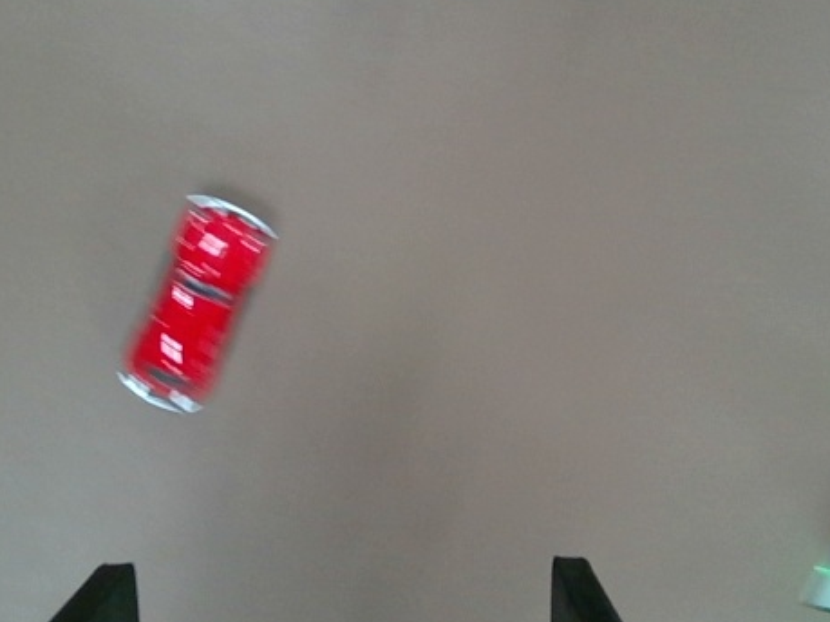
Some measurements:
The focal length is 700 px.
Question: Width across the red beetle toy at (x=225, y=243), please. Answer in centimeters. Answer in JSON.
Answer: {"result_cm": 4.1}

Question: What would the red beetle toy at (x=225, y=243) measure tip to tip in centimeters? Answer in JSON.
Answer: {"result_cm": 12.0}

